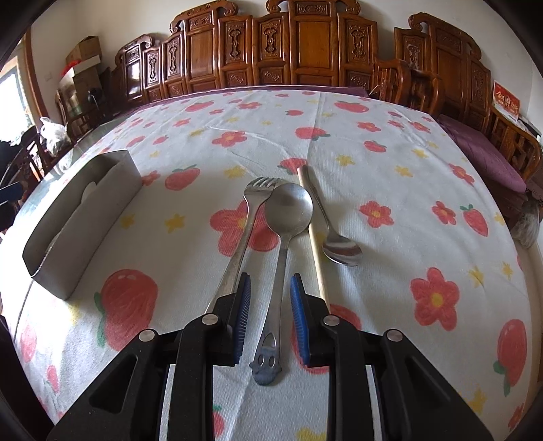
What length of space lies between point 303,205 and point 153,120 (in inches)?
20.66

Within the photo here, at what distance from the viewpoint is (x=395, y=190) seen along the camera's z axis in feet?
0.660

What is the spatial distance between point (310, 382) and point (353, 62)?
1252 millimetres

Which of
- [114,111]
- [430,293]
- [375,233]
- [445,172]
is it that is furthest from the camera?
[114,111]

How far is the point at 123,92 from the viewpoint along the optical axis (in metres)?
1.180

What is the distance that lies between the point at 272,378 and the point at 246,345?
0.028 metres

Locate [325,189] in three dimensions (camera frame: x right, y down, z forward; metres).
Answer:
(0.057, -0.041, 0.208)

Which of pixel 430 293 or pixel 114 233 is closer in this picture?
pixel 430 293

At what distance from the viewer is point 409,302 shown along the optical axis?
4.93 inches

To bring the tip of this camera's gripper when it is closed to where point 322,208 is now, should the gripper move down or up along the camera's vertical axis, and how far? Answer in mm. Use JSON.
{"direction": "up", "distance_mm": 55}

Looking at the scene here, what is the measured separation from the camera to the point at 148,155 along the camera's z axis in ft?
1.009

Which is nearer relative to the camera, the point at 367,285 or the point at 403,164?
the point at 367,285

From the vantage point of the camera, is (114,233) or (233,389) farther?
(114,233)

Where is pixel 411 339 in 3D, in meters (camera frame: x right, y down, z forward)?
(0.100, 0.078, 0.108)

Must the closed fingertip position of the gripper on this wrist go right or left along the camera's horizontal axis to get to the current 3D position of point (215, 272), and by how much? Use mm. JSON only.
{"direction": "left", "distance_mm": 44}

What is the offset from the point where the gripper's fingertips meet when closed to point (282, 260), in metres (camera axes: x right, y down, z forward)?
(0.008, -0.012, 0.030)

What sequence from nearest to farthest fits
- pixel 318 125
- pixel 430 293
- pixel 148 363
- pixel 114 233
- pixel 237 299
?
pixel 148 363 → pixel 237 299 → pixel 430 293 → pixel 114 233 → pixel 318 125

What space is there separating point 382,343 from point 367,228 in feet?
0.412

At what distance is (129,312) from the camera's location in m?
0.136

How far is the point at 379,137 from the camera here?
0.281m

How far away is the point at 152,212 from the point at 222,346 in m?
0.195

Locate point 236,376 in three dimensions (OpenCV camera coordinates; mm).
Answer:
(-22, 93, 108)

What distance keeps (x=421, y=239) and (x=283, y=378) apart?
6.50 inches

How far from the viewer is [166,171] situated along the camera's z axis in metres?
0.262

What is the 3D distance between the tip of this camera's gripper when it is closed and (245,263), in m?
0.039

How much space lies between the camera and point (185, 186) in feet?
0.764

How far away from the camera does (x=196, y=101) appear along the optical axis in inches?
19.77
